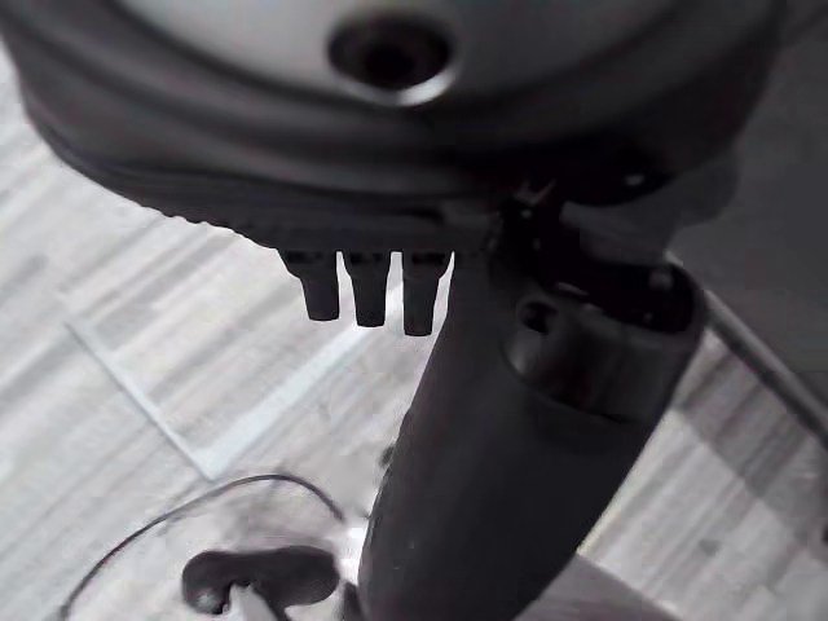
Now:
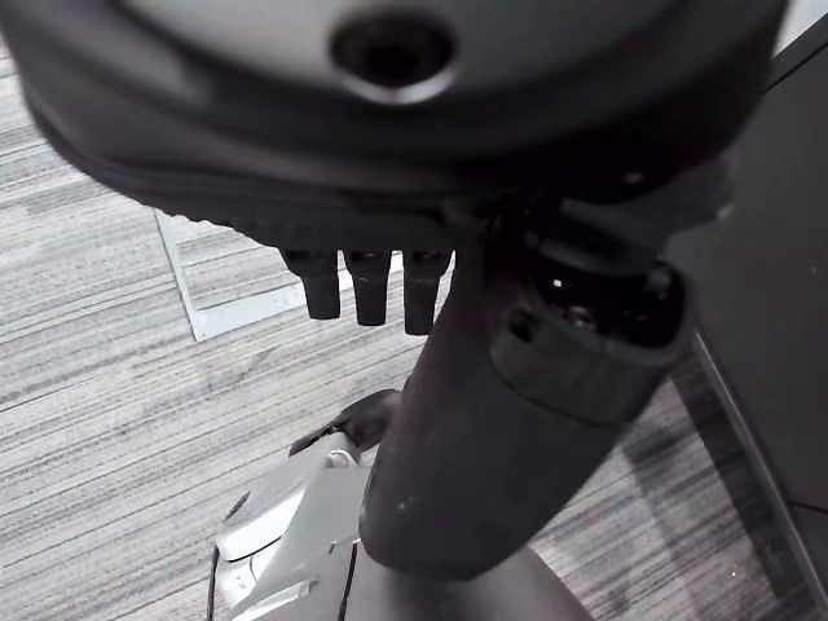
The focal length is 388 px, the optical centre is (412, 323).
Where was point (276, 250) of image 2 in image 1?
moved
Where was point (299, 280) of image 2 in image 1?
moved
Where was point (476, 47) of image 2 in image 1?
on the gripper
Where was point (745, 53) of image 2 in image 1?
on the gripper
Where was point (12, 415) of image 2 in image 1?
out of view
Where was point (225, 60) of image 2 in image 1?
on the gripper
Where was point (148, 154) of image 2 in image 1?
on the gripper
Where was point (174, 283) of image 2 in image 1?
moved
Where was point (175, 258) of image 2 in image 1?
moved
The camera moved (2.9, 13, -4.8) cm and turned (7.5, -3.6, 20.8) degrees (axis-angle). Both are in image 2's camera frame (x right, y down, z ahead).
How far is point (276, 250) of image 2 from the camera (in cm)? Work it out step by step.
Same point in image 1: it moved, so can't triangulate
Estimated depth ≈ 5.8 cm
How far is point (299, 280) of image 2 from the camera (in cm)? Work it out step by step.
Same point in image 1: it moved, so can't triangulate
Estimated depth ≈ 5.8 cm
